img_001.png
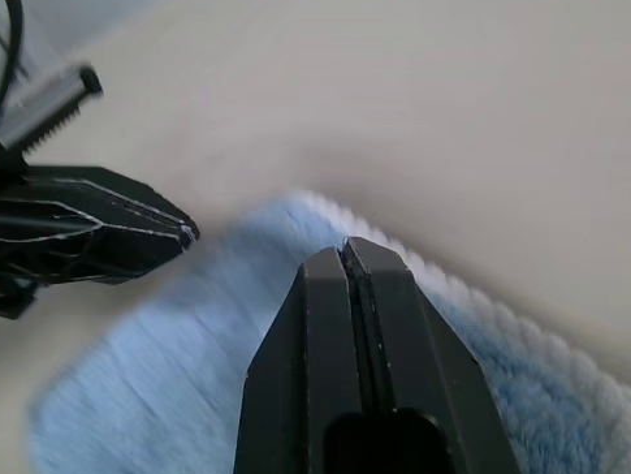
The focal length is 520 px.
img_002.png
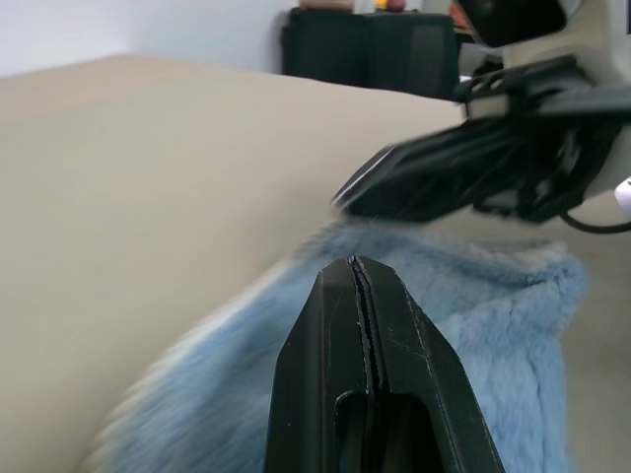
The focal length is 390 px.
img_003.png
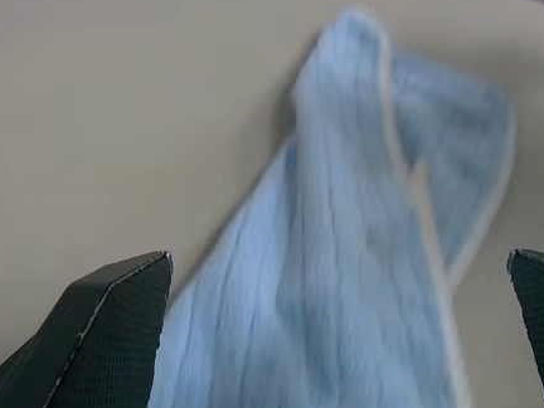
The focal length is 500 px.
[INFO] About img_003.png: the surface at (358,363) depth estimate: 17.5 centimetres
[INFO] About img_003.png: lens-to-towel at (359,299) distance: 19.4 centimetres
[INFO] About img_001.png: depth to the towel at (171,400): 14.2 centimetres
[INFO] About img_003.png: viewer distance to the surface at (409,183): 25.3 centimetres
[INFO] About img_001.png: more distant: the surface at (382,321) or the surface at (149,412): The surface at (149,412)
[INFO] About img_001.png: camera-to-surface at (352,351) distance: 6.5 centimetres
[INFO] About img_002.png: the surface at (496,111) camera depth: 14.4 centimetres
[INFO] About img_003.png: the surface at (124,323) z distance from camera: 7.8 centimetres
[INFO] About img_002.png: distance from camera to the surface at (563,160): 14.1 centimetres
